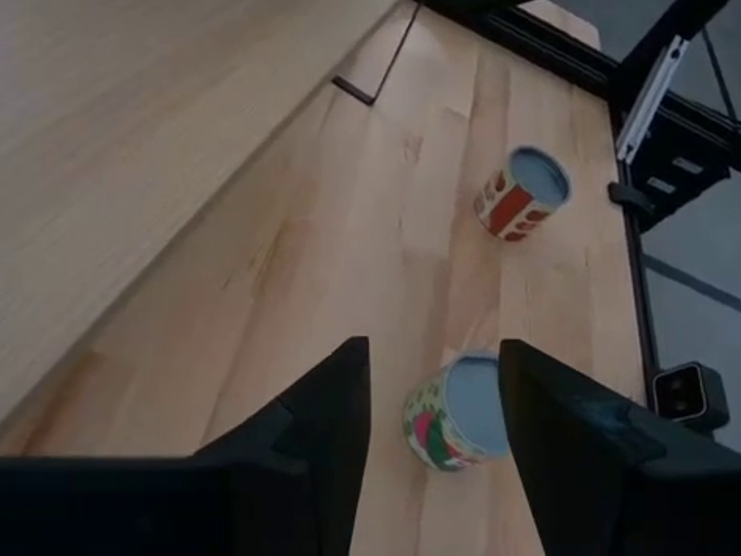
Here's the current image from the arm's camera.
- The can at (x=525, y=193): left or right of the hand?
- Right.
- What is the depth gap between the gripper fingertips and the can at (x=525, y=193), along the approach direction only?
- Around 318 mm.
